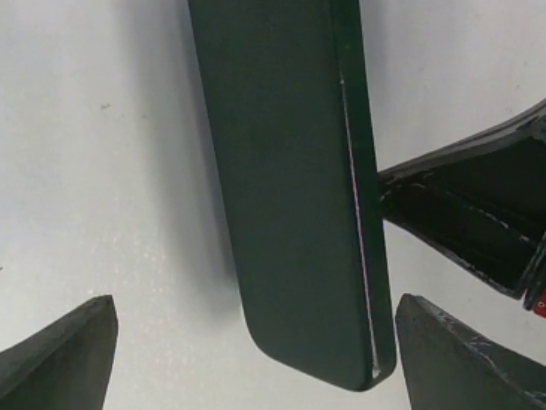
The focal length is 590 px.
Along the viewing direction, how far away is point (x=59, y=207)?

8.4 in

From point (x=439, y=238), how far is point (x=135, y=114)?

5.3 in

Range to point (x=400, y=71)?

12.1 in

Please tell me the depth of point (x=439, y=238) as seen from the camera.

9.7 in

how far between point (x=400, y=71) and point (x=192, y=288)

6.2 in

